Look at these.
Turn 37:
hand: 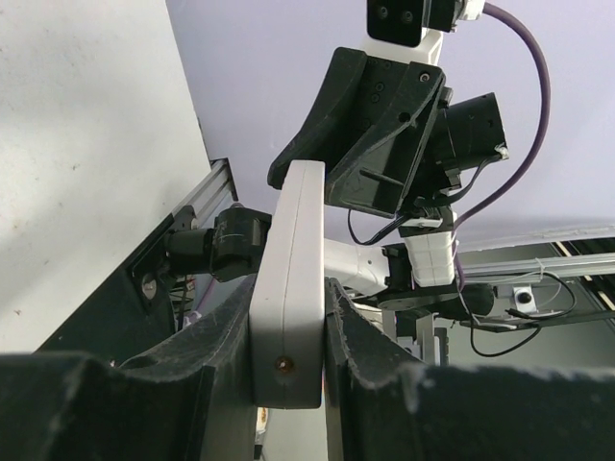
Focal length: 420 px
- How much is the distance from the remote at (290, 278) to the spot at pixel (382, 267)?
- 50.8 centimeters
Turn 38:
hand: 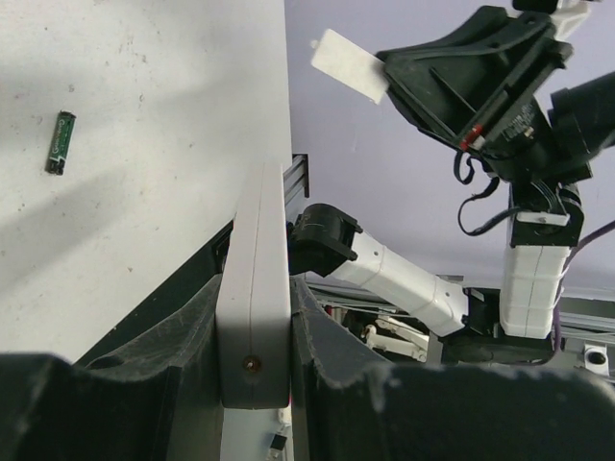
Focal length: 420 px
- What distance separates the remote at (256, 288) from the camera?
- 11.2 centimeters
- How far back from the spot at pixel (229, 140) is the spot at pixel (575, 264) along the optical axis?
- 34.3 centimeters
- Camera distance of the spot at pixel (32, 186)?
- 25.6 centimeters
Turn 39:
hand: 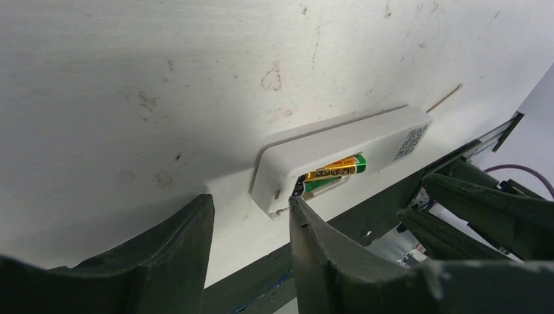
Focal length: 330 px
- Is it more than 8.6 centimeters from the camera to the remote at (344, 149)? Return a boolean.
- True
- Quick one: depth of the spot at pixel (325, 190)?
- 18.9 centimeters
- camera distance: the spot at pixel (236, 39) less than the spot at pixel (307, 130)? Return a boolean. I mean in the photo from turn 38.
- True
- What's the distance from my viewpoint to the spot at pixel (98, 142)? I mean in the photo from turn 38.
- 30.8 centimeters
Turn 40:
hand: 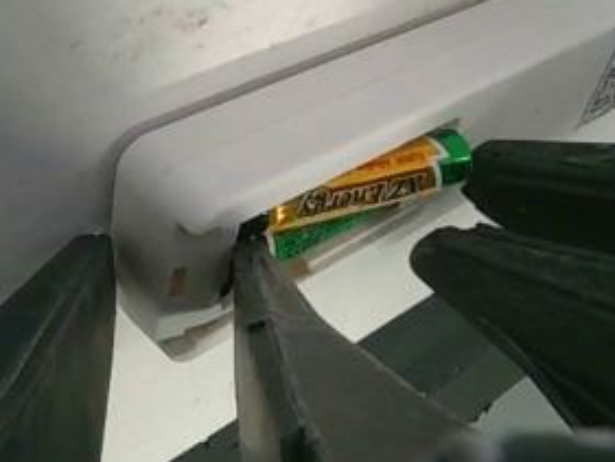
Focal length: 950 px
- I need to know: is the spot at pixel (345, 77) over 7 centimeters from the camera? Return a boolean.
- True
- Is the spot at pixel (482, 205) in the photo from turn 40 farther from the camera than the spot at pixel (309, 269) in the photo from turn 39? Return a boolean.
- True
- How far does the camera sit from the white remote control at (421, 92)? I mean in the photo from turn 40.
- 16.2 centimeters
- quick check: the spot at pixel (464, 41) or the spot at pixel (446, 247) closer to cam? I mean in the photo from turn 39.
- The spot at pixel (446, 247)
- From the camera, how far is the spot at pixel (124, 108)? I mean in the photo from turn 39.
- 9.8 centimeters
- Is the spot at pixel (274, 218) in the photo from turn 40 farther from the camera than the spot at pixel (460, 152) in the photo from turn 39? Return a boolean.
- False
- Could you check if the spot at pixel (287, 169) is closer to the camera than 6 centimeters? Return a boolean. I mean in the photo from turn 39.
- False
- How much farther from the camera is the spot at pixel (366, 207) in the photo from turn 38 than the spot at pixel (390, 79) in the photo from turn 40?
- 69.7 centimeters
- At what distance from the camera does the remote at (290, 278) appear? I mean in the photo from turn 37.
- 11.7 centimeters
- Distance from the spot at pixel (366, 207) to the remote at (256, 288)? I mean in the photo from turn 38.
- 76.1 centimeters
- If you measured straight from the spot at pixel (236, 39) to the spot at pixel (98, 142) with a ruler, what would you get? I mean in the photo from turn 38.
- 27.5 centimeters
